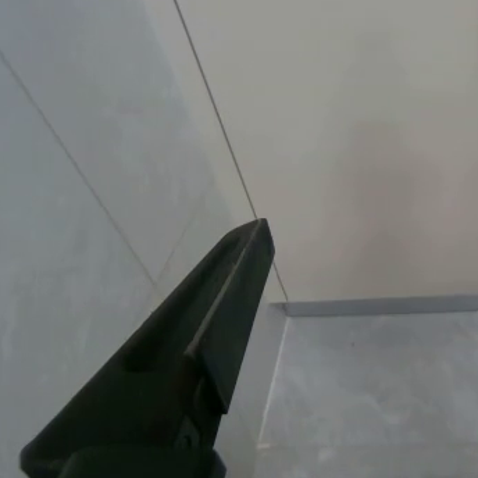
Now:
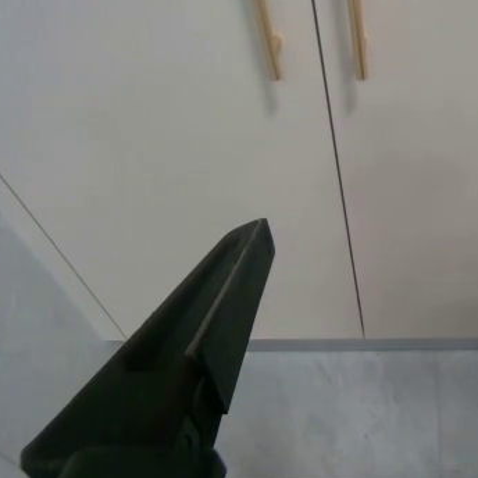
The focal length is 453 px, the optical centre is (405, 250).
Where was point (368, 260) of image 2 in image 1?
out of view
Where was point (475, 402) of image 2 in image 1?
out of view
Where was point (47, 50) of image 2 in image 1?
[311, 30]
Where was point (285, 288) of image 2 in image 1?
[447, 246]
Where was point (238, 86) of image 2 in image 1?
[462, 57]
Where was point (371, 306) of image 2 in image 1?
out of view
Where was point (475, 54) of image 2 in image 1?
out of view
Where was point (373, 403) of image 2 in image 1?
out of view
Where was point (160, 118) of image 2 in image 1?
[386, 88]
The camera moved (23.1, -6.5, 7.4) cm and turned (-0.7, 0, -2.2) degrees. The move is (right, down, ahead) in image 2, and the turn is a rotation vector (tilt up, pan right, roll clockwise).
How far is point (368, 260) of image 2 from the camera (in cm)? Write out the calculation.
Match in image 1: out of view, so can't triangulate
Depth by eye ≈ 59.3 cm
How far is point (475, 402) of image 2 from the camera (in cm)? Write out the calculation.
Match in image 1: out of view, so can't triangulate
Depth by eye ≈ 72.9 cm
